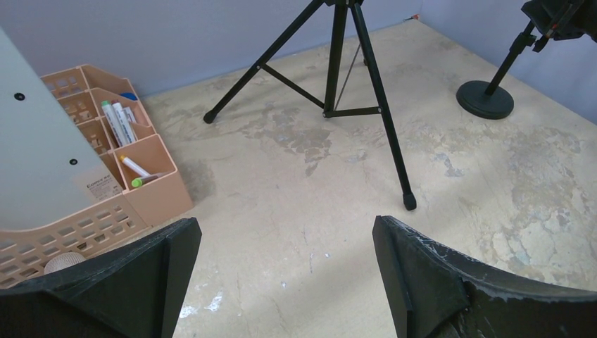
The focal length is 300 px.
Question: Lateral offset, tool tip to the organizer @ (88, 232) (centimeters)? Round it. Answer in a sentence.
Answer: The arm's lateral step to align the jaws with the organizer @ (88, 232) is 26 cm left.

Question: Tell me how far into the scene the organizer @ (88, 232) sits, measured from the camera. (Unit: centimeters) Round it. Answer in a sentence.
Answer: From the lens, the organizer @ (88, 232) is about 37 cm away.

